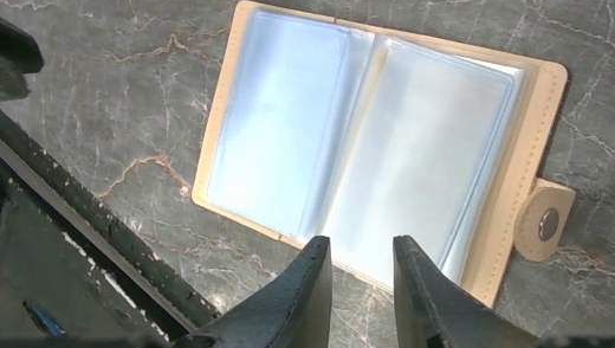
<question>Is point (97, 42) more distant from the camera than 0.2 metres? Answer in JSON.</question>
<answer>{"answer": true}</answer>
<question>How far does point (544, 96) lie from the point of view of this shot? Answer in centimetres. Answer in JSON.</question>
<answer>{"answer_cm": 17.4}</answer>
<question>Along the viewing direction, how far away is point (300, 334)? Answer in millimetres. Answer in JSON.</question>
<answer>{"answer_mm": 82}</answer>
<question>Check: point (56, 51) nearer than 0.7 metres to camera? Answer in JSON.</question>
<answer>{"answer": true}</answer>
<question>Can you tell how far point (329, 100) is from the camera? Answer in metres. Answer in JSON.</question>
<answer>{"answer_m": 0.221}</answer>
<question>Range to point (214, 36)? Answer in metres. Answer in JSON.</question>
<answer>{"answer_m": 0.272}</answer>
